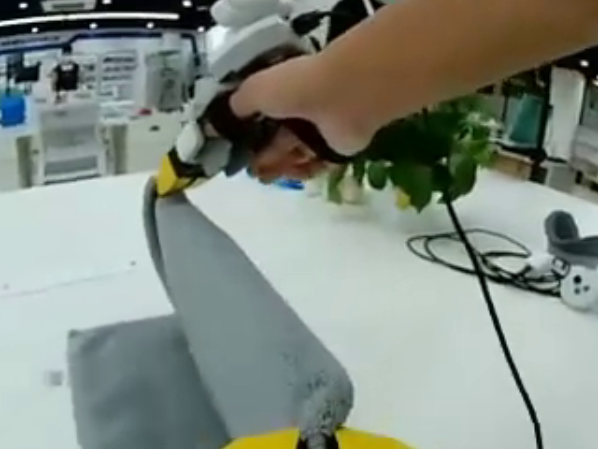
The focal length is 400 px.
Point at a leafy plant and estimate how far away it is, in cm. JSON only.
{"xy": [427, 154], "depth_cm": 72.6}
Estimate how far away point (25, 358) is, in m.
0.303
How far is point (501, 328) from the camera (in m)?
0.486
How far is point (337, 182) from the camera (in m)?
0.830
